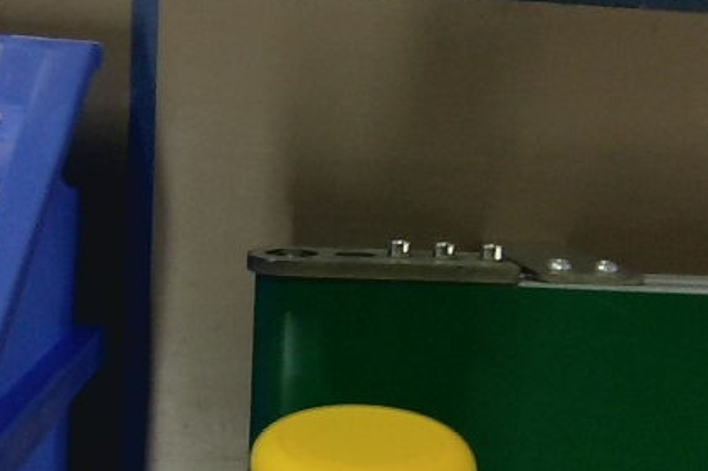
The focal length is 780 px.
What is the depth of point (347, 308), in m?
0.236
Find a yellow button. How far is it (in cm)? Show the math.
Location: (342, 461)
Edge pixels: (251, 462), (475, 462)
Size in the image = 475 - 251 = 224 px
Real size ≈ 4.1 cm
Distance = focal length · real size / size in the image = 780 · 4.1 / 224 = 14.3 cm
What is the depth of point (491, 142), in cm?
29.8
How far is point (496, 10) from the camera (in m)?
0.290
